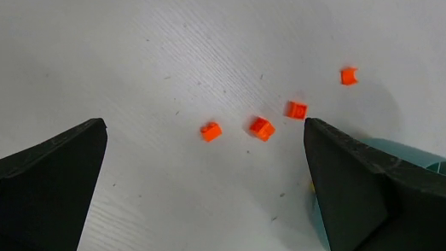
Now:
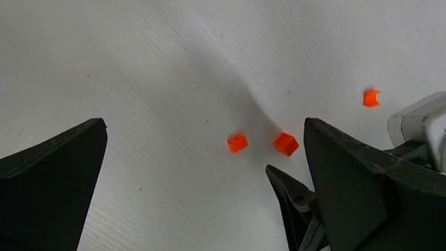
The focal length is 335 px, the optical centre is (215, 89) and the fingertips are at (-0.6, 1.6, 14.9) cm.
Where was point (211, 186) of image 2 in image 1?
[188, 177]
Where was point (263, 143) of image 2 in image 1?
[238, 130]
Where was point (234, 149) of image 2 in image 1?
[208, 138]
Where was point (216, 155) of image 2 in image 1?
[189, 146]
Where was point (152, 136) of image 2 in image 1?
[120, 131]
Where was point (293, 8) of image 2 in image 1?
out of view
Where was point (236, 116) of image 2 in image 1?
[207, 105]
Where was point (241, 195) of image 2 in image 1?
[220, 184]
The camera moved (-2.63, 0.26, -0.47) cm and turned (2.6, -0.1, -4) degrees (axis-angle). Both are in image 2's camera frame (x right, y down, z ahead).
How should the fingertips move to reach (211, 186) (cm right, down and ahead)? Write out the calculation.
In image 1: (188, 177)
Lens distortion: small
With the camera's turn undone = (188, 177) rotated by (-2.6, 0.1, 4) degrees = (182, 191)
Disparity in x = 182 - 211 = -29 px
Pixels from centre = 182 - 215 = -33 px
Depth = (focal length * move right - pixels from centre * move ahead) / disparity = (335 * (-2.63) - (-33) * (-0.47)) / (-29) = (-881.05 - 15.51) / (-29) = -896.56 / (-29) = 30.9 cm
Right of the camera = (x - centre x) * depth / focal length = (211 - 215) * 30.9 / 335 = -0.4 cm
Down from the camera = (y - centre y) * depth / focal length = (186 - 89) * 30.9 / 335 = 8.9 cm
Offset = (right, down, depth) - fingertips = (-0.4, 8.9, 30.9) - (-0.6, 1.6, 14.9) = (0.2, 7.3, 16.0) cm
If I closed now, would that point be between the fingertips? no
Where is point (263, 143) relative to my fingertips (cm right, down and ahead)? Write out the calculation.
In image 1: (238, 130)
Lens distortion: small
With the camera's turn undone = (238, 130) rotated by (-2.6, 0.1, 4) degrees = (235, 147)
Disparity in x = 235 - 263 = -28 px
Pixels from centre = 235 - 215 = 20 px
Depth = (focal length * move right - pixels from centre * move ahead) / disparity = (335 * (-2.63) - 20 * (-0.47)) / (-28) = (-881.05 - (-9.4)) / (-28) = -871.65 / (-28) = 31.1 cm
Right of the camera = (x - centre x) * depth / focal length = (263 - 215) * 31.1 / 335 = 4.5 cm
Down from the camera = (y - centre y) * depth / focal length = (143 - 89) * 31.1 / 335 = 5.0 cm
Offset = (right, down, depth) - fingertips = (4.5, 5.0, 31.1) - (-0.6, 1.6, 14.9) = (5.1, 3.4, 16.2) cm
If I closed now, would that point be between the fingertips? no
